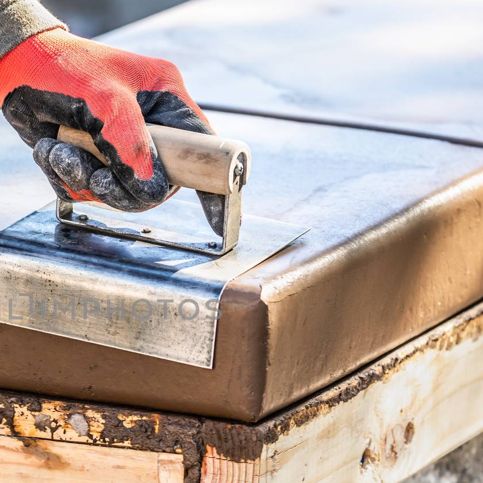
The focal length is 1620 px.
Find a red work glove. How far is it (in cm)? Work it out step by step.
Position in the image: (98, 111)
Edge pixels: (6, 54), (221, 203)
Apparent size = sqrt((221 - 6)^2 + (203 - 54)^2) = 262 px
Actual size ≈ 14.6 cm
Depth = focal length * actual size / apparent size = 1620 * 14.6 / 262 = 90.3 cm
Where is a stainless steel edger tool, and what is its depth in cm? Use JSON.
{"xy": [136, 259], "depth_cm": 90.3}
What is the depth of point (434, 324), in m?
1.00
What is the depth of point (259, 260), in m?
0.90
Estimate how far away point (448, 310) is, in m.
1.01
